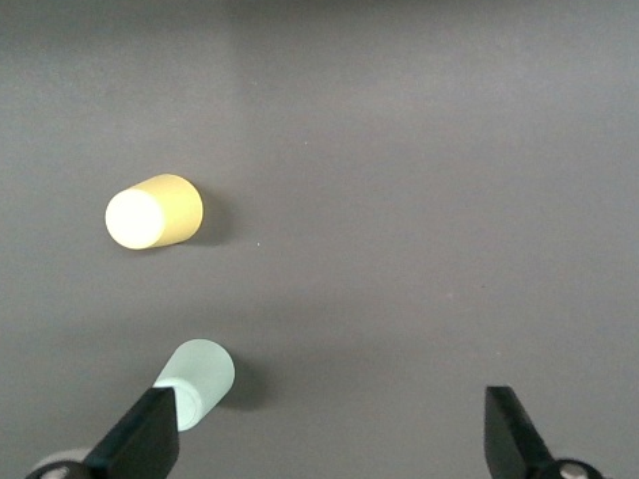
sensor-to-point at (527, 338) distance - 22.5 in
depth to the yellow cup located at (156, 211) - 19.7 in
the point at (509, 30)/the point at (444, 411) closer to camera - the point at (509, 30)
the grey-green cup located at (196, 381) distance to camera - 21.3 in
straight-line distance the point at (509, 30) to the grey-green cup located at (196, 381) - 18.8 in
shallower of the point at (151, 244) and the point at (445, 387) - the point at (151, 244)
